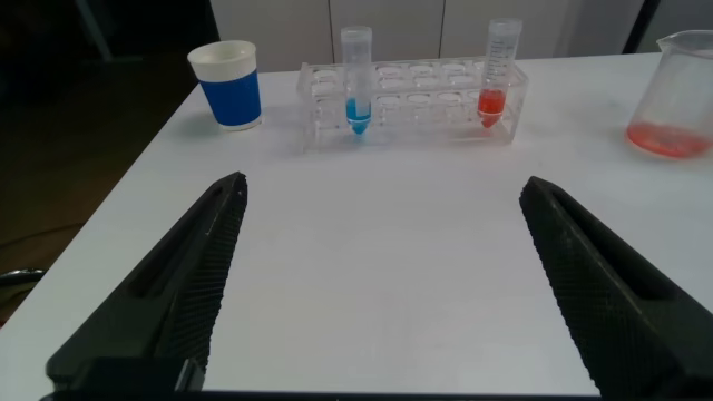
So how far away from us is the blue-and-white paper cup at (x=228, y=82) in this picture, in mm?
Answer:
Its depth is about 413 millimeters.
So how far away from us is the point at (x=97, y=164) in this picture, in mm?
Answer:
Its depth is about 1825 millimeters.
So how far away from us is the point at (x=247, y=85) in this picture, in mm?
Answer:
Its depth is about 428 millimeters.
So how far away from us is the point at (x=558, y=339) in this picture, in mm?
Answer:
Its depth is about 231 millimeters.
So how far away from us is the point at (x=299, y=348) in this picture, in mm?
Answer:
Its depth is about 236 millimeters.
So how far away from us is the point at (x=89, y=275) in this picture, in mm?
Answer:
Its depth is about 294 millimeters.
